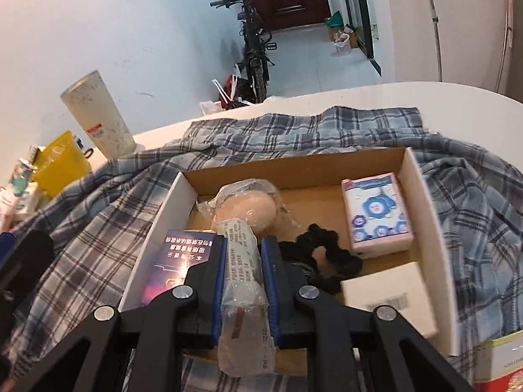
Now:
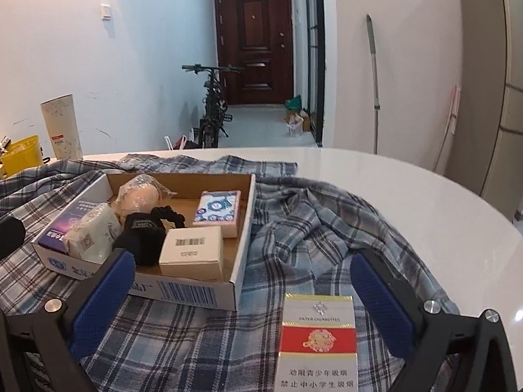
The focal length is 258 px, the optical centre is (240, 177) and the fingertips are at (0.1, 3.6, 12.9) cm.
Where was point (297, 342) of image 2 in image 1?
out of view
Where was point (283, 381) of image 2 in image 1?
out of view
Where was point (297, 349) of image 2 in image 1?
out of view
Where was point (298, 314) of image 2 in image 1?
[503, 362]
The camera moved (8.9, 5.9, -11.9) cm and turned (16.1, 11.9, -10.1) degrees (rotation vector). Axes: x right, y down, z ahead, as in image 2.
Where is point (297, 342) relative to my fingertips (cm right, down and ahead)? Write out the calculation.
In image 1: out of view, so can't triangulate
Depth ~ 14.6 cm
Right of the camera ~ 3.9 cm
Down from the camera ~ 11.3 cm
Offset = (right, down, depth) - fingertips = (3.9, 11.3, 14.6) - (0.1, 3.6, 12.9) = (3.8, 7.7, 1.7) cm
Would the fingertips close on that exact spot? no
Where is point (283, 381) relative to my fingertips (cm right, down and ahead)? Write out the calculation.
In image 1: out of view, so can't triangulate
Depth ~ 12.2 cm
Right of the camera ~ 2.7 cm
Down from the camera ~ 12.9 cm
Offset = (right, down, depth) - fingertips = (2.7, 12.9, 12.2) - (0.1, 3.6, 12.9) = (2.6, 9.3, -0.7) cm
Would the fingertips close on that exact spot? no
